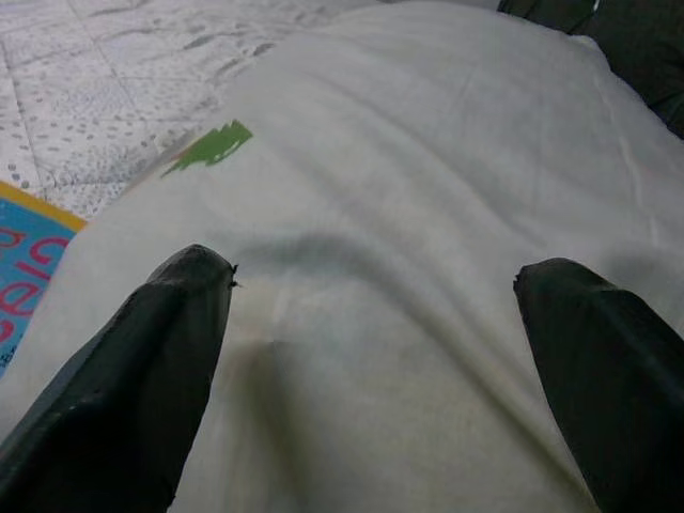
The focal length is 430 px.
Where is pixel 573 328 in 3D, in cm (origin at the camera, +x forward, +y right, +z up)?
(8.0, 4.3, -1.4)

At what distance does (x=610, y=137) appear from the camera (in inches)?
6.96

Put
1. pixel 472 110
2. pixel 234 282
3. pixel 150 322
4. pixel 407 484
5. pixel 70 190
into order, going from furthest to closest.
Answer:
1. pixel 70 190
2. pixel 472 110
3. pixel 234 282
4. pixel 407 484
5. pixel 150 322

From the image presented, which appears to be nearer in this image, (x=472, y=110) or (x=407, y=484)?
(x=407, y=484)

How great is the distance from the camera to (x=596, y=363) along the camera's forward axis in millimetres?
72

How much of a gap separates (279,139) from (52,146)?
30.9cm

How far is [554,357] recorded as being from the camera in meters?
0.089

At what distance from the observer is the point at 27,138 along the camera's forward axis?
376mm

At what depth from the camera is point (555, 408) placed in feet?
0.290

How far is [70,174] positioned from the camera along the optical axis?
0.354m

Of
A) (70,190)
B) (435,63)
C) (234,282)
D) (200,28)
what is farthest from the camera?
(200,28)

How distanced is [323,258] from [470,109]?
0.317 ft

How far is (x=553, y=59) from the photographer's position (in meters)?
0.237

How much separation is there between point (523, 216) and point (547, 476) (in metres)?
0.070

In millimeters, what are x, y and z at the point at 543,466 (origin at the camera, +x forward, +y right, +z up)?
(89, 41, -43)

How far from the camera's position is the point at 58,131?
1.287 ft

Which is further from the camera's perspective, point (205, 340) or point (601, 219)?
point (601, 219)

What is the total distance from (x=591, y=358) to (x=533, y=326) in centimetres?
2.5

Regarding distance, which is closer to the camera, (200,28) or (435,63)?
(435,63)

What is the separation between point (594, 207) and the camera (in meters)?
0.134

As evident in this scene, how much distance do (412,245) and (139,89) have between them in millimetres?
482

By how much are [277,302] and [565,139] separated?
12.8 centimetres

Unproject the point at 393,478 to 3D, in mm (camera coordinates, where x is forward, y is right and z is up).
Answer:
(96, 12, -49)
